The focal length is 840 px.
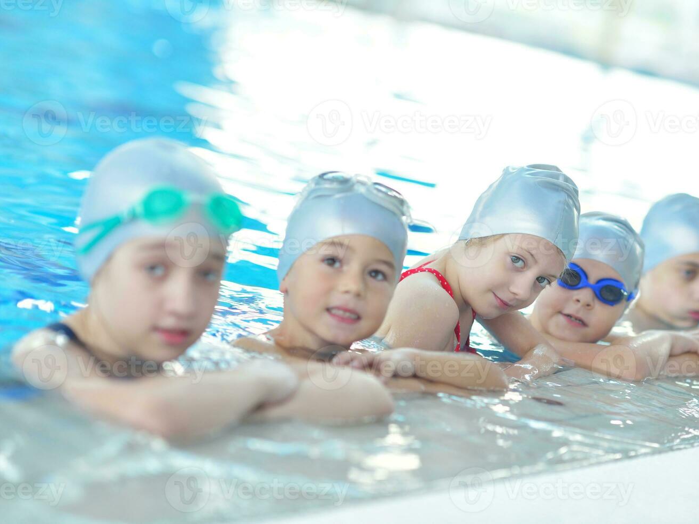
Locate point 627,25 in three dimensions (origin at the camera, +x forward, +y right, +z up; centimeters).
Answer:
(2504, 834, 711)

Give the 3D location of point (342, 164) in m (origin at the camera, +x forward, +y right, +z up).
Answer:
(8.79, -0.08, 1.02)

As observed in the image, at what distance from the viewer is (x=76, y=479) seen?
184 cm

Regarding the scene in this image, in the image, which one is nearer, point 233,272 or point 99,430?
point 99,430

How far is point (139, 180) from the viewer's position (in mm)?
2442

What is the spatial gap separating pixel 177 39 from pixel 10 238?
1116 centimetres

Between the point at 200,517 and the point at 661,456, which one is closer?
the point at 200,517

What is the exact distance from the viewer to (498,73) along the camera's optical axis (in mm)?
18999

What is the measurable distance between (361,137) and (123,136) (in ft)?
12.3

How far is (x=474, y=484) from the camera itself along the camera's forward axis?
225 cm

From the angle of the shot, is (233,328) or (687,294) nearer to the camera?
(233,328)

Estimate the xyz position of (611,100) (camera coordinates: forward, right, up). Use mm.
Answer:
(18001, 5657, 3481)

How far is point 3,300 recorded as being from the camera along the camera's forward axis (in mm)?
3415

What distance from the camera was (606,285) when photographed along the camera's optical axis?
4.29 meters

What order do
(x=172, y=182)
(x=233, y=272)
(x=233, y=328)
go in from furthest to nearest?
1. (x=233, y=272)
2. (x=233, y=328)
3. (x=172, y=182)

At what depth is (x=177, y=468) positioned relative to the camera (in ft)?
6.49

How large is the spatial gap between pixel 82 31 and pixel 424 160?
6104 mm

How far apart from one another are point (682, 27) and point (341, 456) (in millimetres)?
26112

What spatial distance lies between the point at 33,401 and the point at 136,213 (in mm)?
579

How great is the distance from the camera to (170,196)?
2407 millimetres

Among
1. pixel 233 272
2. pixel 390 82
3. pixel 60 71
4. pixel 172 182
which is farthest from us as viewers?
pixel 390 82

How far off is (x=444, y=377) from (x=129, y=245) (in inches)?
53.1

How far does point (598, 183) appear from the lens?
1070cm
